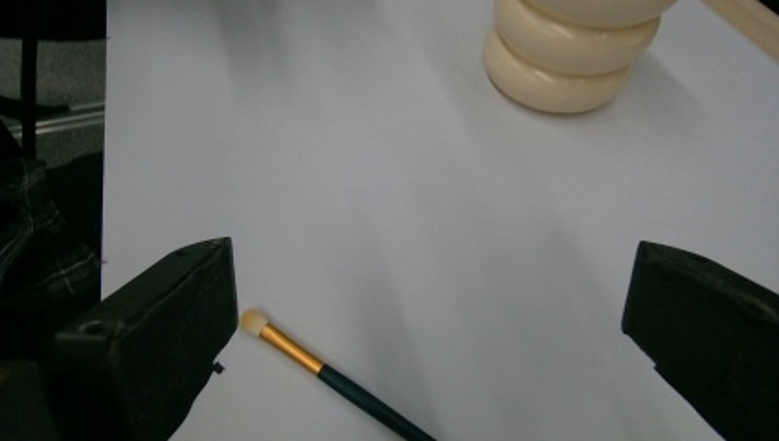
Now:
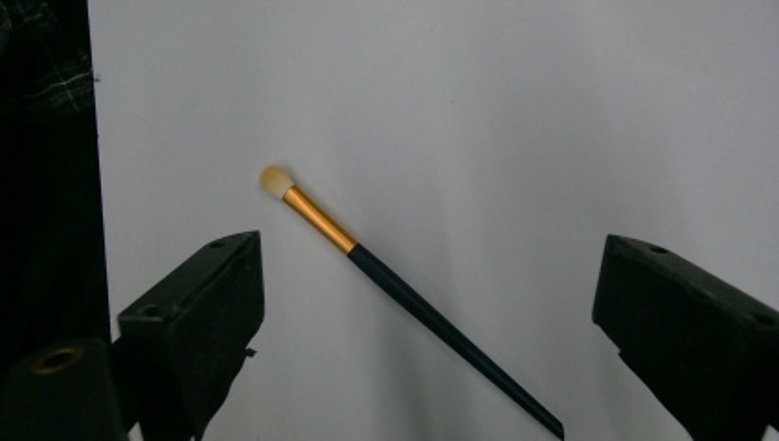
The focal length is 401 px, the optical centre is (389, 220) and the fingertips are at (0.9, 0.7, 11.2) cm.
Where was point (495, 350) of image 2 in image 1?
out of view
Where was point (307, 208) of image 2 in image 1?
[281, 340]
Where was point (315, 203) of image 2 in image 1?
[287, 335]
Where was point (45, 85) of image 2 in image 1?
[45, 276]
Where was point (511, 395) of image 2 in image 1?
out of view
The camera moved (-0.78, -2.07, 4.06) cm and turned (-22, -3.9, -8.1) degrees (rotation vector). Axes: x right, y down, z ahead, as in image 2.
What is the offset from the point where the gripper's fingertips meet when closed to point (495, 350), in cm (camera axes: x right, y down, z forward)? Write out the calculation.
Same point in image 1: out of view, so can't triangulate
Depth ≈ 15.8 cm
Right of the camera = (x − centre x) × depth ÷ focal length = (495 − 389) × 15.8 ÷ 401 = 4.2 cm
Down from the camera = (y − centre y) × depth ÷ focal length = (350 − 220) × 15.8 ÷ 401 = 5.1 cm
Offset = (right, down, depth) − fingertips = (4.2, 5.1, 15.8) − (0.9, 0.7, 11.2) = (3.3, 4.4, 4.6) cm
Between the fingers? no
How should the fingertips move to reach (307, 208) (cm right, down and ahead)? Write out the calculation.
Same point in image 1: (281, 340)
Lens distortion: small
With the camera's turn undone = (281, 340) rotated by (22, 3.9, 8.1) degrees = (309, 169)
Parallax in y = 169 − 208 = -39 px
Pixels from centre = 169 − 220 = -51 px
Depth = (focal length × move down − pixels from centre × move ahead) ÷ parallax = (401 × (-2.07) − (-51) × 4.06) ÷ (-39) = (-830.07 − (-207.06)) ÷ (-39) = -623.01 ÷ (-39) = 16.0 cm
Right of the camera = (x − centre x) × depth ÷ focal length = (307 − 389) × 16.0 ÷ 401 = -3.3 cm
Down from the camera = (y − centre y) × depth ÷ focal length = (208 − 220) × 16.0 ÷ 401 = -0.5 cm
Offset = (right, down, depth) − fingertips = (-3.3, -0.5, 16.0) − (0.9, 0.7, 11.2) = (-4.2, -1.2, 4.8) cm
Between the fingers? no
